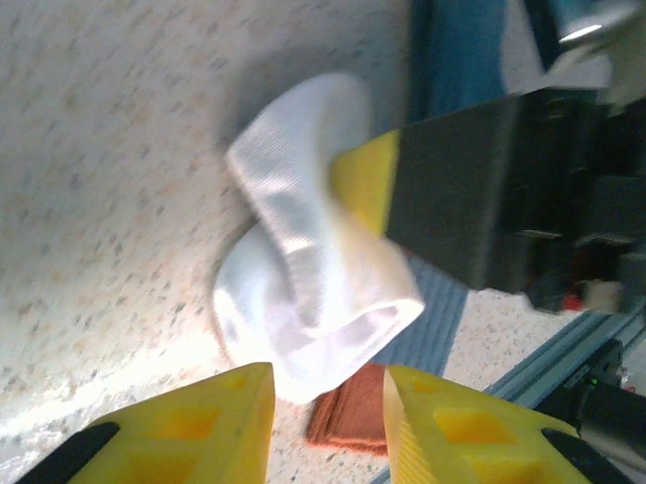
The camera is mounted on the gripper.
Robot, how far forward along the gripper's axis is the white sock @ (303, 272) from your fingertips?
6.0 centimeters
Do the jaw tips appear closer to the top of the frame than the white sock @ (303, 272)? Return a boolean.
false
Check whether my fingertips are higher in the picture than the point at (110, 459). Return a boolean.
true
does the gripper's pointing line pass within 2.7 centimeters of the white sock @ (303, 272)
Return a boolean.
true
